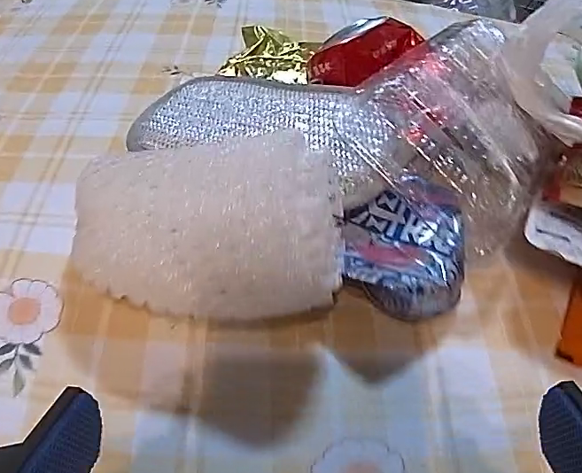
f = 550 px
The point at <385, 21> is at a depth of 316 mm.
Measured from the camera, the point at <492, 306> is 268 mm away.
Of the point at <510, 314> and the point at <181, 27>, the camera is farther from the point at <181, 27>.
Of the point at <279, 73> and the point at <80, 243>, the one farther from the camera is the point at <279, 73>.
The depth at the point at <2, 151> is 317 mm.
